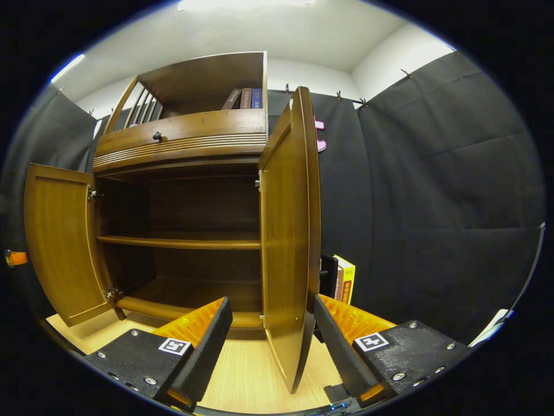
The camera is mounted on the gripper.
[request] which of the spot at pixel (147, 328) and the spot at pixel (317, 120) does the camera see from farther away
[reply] The spot at pixel (317, 120)
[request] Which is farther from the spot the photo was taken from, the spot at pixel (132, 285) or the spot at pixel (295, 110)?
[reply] The spot at pixel (132, 285)
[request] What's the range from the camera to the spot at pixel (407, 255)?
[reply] 77.6 cm
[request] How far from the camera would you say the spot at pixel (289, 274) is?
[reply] 19.6 cm
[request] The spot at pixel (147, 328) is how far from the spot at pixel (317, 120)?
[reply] 151.3 cm
